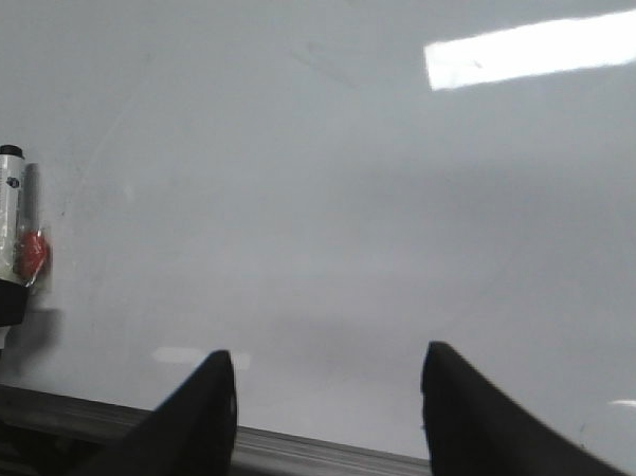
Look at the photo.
(1) How far forward, along the gripper's axis, is the white marker at x=6, y=182 from the tips of the jaws? Report lengths in centimeters. Answer in JSON.
Solution: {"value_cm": 21.5}
(2) Please find the distance between the whiteboard at x=266, y=193 and the gripper's fingertips. Report lengths in centimeters. Answer in JSON.
Solution: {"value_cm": 15.8}
(3) Test item: indicate whether the white marker at x=6, y=182 is located left or right of the gripper. Answer in JSON.
Solution: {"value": "left"}
